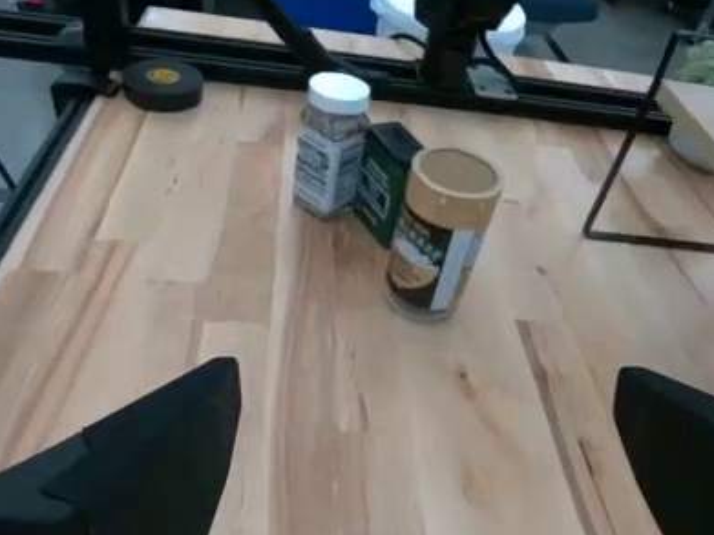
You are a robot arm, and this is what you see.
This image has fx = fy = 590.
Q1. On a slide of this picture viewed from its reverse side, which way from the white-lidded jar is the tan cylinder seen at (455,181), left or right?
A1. Left

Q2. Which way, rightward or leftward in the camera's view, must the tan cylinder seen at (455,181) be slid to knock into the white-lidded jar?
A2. Leftward

